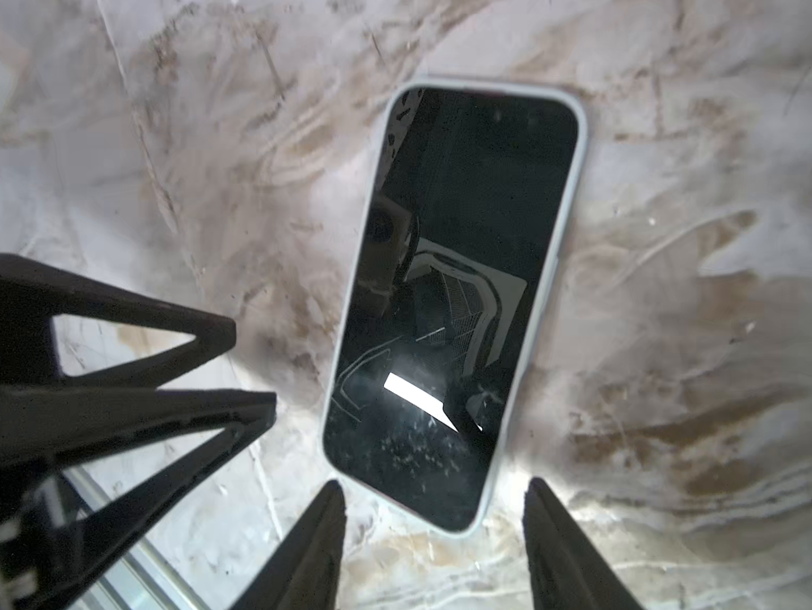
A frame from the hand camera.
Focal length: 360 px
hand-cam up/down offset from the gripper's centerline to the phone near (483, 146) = 7.4 cm up
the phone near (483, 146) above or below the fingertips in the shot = Above
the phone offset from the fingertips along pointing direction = 7.6 cm
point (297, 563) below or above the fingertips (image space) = Below
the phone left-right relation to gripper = Right
